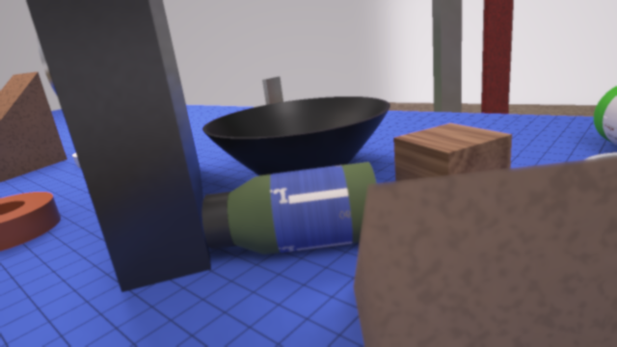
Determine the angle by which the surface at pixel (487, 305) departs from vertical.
0 deg
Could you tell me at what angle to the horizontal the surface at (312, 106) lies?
56 deg
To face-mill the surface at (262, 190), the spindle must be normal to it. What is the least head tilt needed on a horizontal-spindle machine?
60 deg
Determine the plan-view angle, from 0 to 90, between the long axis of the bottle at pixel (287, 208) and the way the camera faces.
90 deg
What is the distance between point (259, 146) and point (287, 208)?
7.1 centimeters
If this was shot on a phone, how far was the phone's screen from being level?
71 deg
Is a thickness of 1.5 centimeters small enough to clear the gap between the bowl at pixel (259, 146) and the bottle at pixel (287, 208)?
Yes
